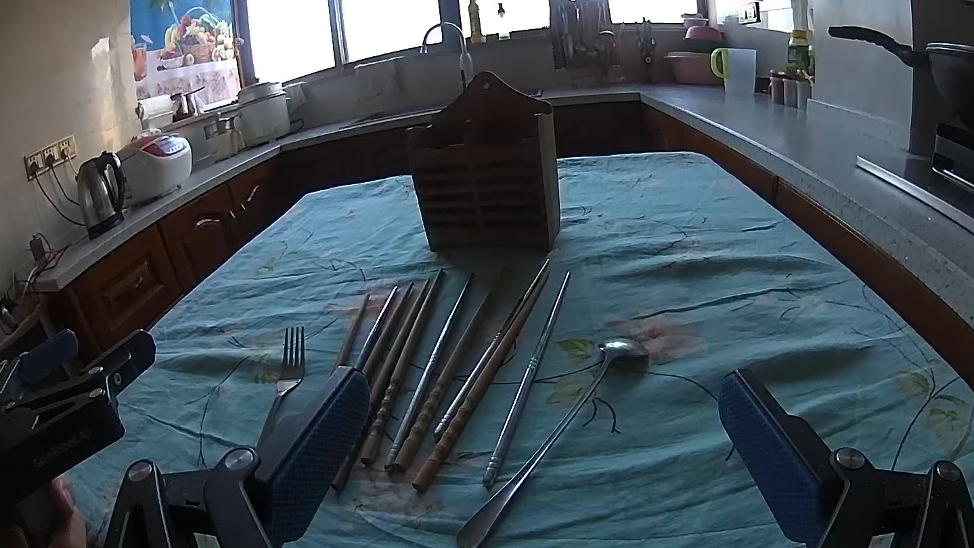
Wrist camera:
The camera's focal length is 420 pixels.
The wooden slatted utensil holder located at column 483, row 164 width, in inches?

about 6.0 in

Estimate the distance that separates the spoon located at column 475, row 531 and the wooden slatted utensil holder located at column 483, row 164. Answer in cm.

about 32.4 cm

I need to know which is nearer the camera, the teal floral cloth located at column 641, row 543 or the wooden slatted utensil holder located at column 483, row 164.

the teal floral cloth

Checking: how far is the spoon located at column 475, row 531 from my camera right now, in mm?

about 163 mm

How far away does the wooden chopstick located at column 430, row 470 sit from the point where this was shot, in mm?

about 194 mm

